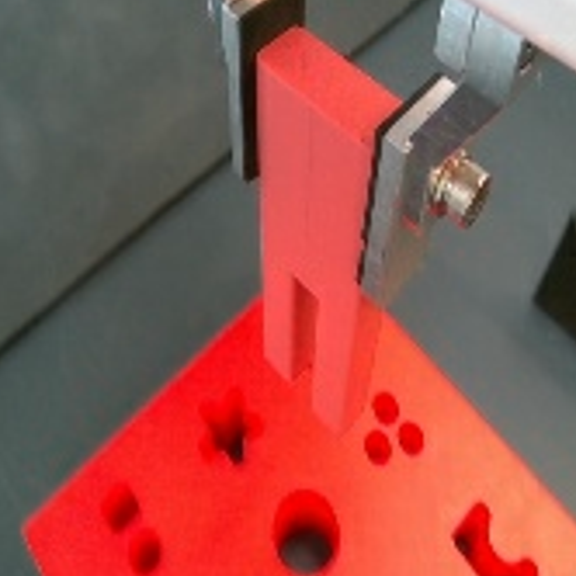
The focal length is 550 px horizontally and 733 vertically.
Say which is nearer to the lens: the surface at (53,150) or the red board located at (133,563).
the red board located at (133,563)
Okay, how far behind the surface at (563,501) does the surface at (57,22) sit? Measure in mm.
61 mm
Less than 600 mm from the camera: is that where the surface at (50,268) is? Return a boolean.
true
